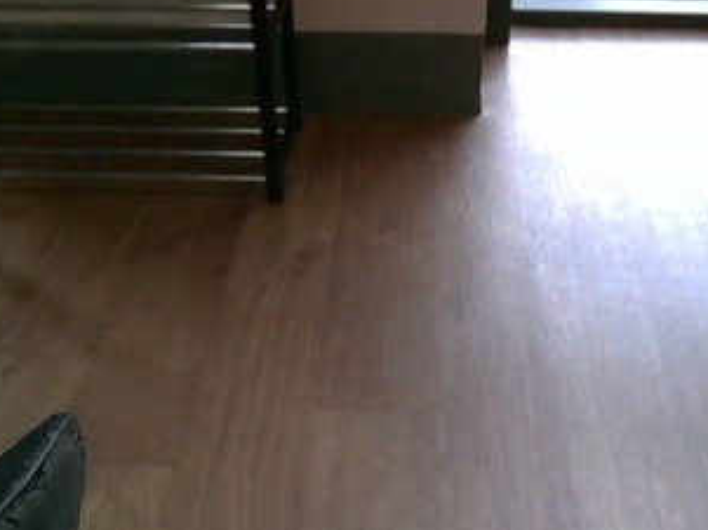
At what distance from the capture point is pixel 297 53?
48.60 inches

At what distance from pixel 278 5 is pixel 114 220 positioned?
1.100ft

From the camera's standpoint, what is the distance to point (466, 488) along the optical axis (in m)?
0.729

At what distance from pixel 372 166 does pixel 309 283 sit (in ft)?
0.842

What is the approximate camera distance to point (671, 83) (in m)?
1.344

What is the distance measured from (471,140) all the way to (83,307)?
538mm

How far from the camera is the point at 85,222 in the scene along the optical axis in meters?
1.055

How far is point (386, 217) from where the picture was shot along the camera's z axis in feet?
3.460

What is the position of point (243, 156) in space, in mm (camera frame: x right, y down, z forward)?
(-136, -135, 1170)

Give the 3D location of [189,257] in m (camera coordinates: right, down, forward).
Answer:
(-0.172, -0.008, 0.994)

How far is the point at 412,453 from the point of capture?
760 mm

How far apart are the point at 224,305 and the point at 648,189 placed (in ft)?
1.707

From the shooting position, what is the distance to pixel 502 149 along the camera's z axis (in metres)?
1.185

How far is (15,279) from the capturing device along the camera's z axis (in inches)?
38.09

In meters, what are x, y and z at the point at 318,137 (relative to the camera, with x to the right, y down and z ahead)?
(-0.045, -0.165, 1.216)

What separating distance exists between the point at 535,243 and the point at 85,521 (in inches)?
21.09

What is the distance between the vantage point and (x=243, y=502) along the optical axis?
2.376ft

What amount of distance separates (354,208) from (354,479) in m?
0.403
